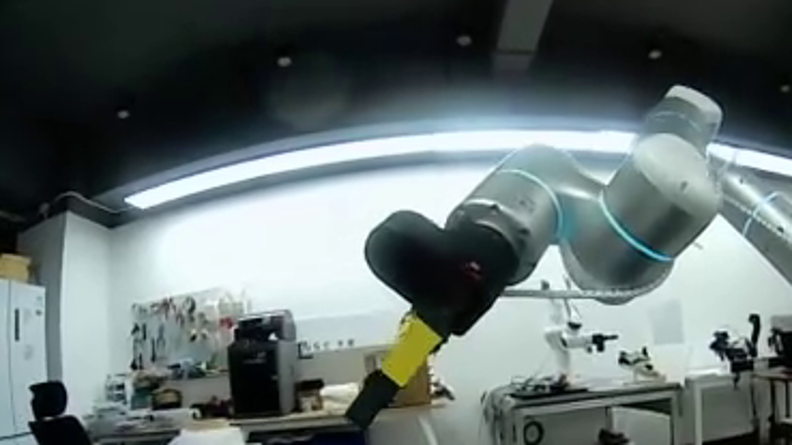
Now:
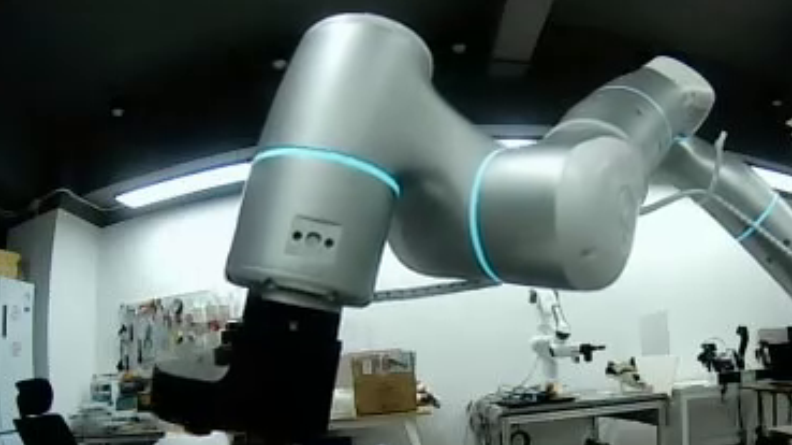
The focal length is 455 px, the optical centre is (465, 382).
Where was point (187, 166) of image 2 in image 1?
[195, 165]
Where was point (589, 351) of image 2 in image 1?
[601, 341]
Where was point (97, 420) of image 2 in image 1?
[112, 420]
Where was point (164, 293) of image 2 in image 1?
[176, 292]
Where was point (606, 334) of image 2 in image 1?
[618, 323]
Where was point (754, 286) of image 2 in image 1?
[765, 276]
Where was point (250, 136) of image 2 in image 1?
[256, 133]
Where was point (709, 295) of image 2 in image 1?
[720, 283]
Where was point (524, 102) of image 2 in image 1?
[530, 90]
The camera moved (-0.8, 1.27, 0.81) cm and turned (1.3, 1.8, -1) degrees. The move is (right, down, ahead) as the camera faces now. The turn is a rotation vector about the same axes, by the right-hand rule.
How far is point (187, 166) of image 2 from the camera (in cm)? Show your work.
Same point in image 1: (195, 165)
Lens distortion: too large to triangulate
Estimated depth ≈ 256.8 cm
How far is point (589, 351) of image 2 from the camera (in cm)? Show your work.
Same point in image 1: (601, 341)
Lens distortion: small
Corrected for the turn = (601, 341) rotated by (-1.3, -1.8, 1) degrees = (586, 354)
Shift in x = 586 - 589 = -3 px, too small to triangulate
Estimated depth ≈ 269.6 cm
